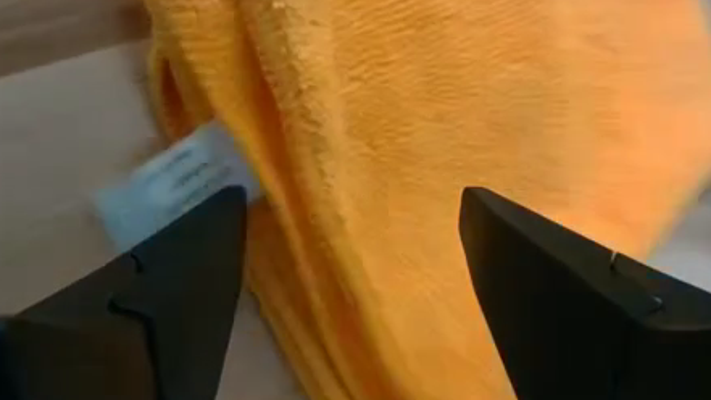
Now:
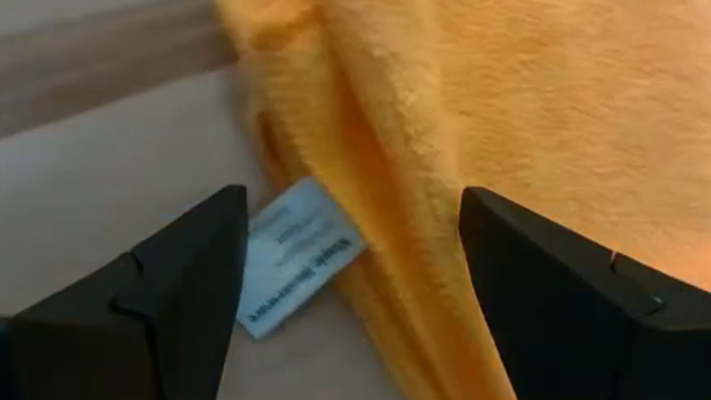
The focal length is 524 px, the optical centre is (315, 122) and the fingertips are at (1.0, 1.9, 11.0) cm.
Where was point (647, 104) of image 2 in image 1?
[512, 88]
